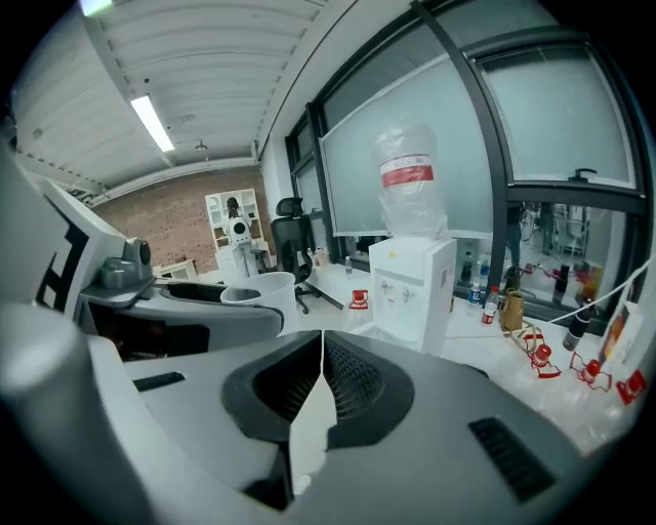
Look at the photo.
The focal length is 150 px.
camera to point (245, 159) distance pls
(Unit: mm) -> 2619 millimeters
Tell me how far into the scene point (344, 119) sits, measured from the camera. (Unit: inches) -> 49.7 inches
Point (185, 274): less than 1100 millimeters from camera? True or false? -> false
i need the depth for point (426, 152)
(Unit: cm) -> 43.2 centimeters
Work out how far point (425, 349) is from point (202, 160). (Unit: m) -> 4.134 meters
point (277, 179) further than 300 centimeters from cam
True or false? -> false
